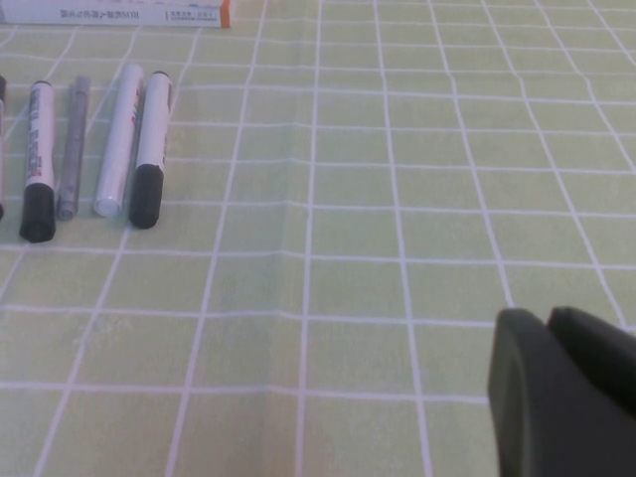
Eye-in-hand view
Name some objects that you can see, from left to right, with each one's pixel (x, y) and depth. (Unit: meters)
- white marker: [38, 225], 0.301 m
- gray pen: [67, 208], 0.314 m
- white marker: [115, 165], 0.336 m
- white marker: [145, 201], 0.314 m

